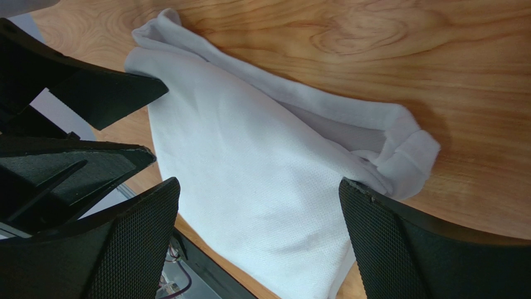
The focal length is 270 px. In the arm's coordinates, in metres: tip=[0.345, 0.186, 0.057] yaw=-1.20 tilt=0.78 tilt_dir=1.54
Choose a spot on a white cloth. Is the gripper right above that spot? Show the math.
White cloth: pixel (262, 139)
Where the gripper would land: (279, 166)
Gap right in the image ≈ -0.013 m
Gap up in the image ≈ 0.014 m
Image right, in the arm's axes = (cos(yaw), sin(yaw)) = (cos(-1.20), sin(-1.20)) = (0.362, -0.932)
Image up, in the arm's axes = (-sin(yaw), cos(yaw)) = (0.932, 0.362)
Move = gap right * image right + gap up * image up = -0.013 * (0.362, -0.932) + 0.014 * (0.932, 0.362) = (0.008, 0.017) m
Goal = tip + move = (0.345, 0.186) + (0.008, 0.017) = (0.353, 0.203) m
Distance to move = sqrt(0.008^2 + 0.017^2) = 0.019 m
Lined up (within 0.02 m)? 0.019 < 0.02, so yes
